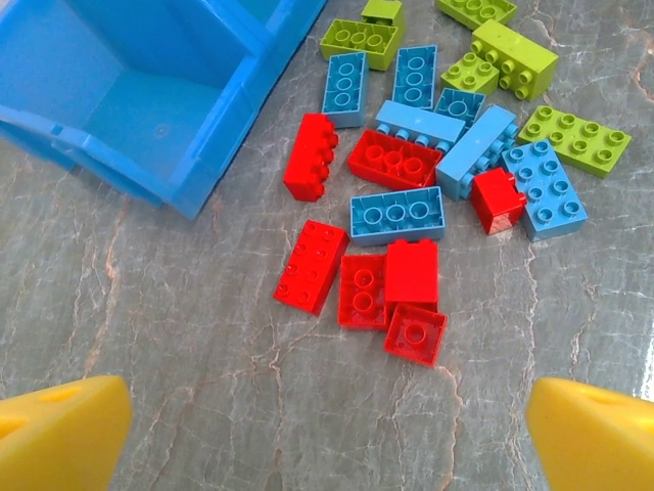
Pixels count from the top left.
Query: Tell me whether the red lego at (310,273) or the blue bin at (144,92) is closer to the end effector's fingertips.
Result: The red lego.
Query: if the hand moves 40 cm straight ahead, does it still fall short of the light blue brick at (555,212)
Result: No.
Query: How far do I shift left or right to line up with the light blue brick at (555,212)?
Result: 14.5 cm to the right.
